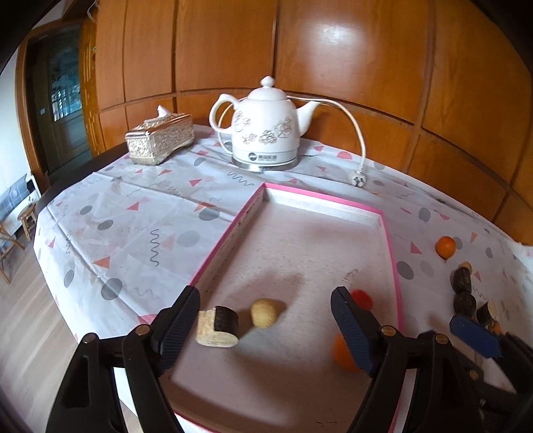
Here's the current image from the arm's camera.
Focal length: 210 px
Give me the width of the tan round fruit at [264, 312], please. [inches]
~0.8 inches
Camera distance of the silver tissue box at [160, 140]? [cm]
~42.2 centimetres
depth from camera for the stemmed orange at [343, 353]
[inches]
~5.2 inches
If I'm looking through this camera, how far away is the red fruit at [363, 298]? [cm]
~16.9 centimetres
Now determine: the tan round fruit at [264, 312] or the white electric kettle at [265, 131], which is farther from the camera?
the white electric kettle
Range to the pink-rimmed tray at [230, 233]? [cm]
~22.8 centimetres
